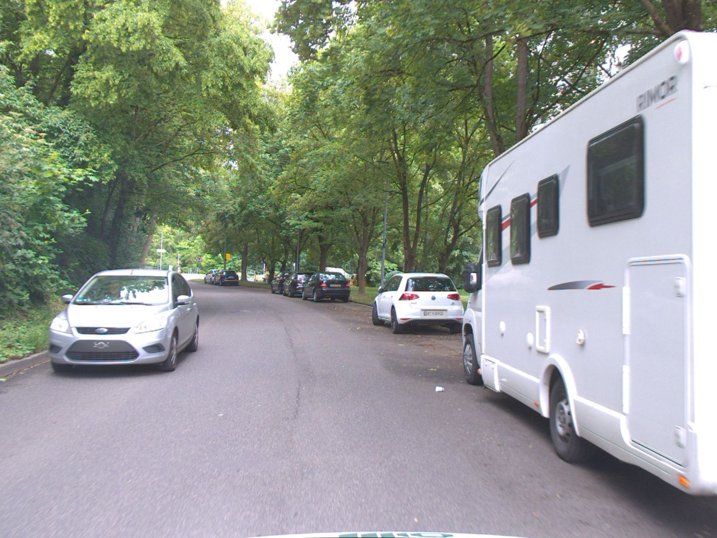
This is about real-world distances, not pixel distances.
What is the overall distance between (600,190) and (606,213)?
0.17 meters

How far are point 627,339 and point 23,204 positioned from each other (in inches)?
509

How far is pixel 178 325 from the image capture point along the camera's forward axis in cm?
1112

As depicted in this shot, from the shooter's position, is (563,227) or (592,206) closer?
(592,206)

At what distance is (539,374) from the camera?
264 inches

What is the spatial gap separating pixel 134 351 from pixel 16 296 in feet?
13.9

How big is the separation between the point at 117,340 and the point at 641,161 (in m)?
8.11

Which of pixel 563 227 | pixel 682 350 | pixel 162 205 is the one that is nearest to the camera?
pixel 682 350

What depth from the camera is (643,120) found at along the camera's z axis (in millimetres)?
4511

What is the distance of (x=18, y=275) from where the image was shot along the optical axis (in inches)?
562

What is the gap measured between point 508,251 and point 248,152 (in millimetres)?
23725

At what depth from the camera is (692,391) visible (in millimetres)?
3949

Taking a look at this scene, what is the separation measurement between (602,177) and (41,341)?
9.69 metres

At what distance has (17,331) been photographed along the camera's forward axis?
12817 mm

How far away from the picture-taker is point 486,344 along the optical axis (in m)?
8.61

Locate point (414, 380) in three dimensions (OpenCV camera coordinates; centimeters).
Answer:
(78, 149, 1009)

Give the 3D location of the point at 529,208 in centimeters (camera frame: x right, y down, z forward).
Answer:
(164, -55, 694)

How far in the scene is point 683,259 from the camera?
4034mm

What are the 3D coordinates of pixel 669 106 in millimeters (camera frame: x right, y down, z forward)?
(1811, -905, 4209)

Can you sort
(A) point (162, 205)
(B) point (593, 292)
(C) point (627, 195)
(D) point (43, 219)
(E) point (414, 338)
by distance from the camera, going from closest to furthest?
(C) point (627, 195), (B) point (593, 292), (D) point (43, 219), (E) point (414, 338), (A) point (162, 205)

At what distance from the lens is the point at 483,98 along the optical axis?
1915 cm

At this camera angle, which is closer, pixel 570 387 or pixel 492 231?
pixel 570 387

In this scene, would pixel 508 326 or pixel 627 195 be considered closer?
pixel 627 195
